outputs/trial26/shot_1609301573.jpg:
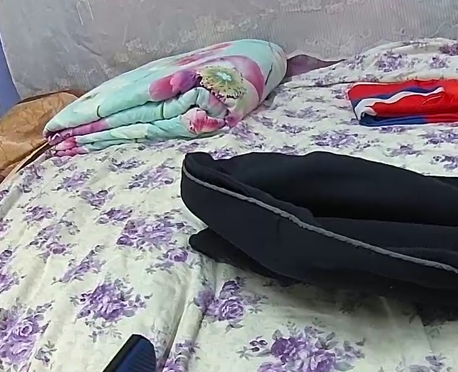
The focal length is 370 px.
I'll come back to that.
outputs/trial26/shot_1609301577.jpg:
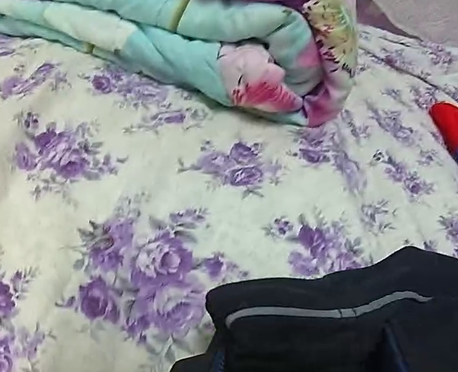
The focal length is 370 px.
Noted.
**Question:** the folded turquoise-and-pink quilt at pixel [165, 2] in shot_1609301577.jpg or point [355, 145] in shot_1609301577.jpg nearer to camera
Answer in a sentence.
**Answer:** The folded turquoise-and-pink quilt at pixel [165, 2] in shot_1609301577.jpg is closest.

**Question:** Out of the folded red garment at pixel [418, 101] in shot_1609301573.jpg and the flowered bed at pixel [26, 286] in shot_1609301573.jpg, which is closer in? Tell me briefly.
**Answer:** The flowered bed, it seems.

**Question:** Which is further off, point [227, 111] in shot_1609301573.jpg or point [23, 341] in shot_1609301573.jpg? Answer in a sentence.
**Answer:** Point [227, 111] in shot_1609301573.jpg lies farther out.

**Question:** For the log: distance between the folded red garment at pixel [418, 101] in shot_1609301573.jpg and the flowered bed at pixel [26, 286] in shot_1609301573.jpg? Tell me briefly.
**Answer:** About 0.630 m.

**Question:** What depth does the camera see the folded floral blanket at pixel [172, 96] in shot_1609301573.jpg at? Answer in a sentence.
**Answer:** The folded floral blanket at pixel [172, 96] in shot_1609301573.jpg sits about 0.633 m away.

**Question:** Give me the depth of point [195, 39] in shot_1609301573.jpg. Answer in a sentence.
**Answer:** The camera is 0.972 m from point [195, 39] in shot_1609301573.jpg.

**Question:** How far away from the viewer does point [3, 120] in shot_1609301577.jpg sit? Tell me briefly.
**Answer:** Looks like 0.185 m.

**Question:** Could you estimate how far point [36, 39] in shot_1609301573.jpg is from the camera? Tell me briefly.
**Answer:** 1.016 m, roughly.

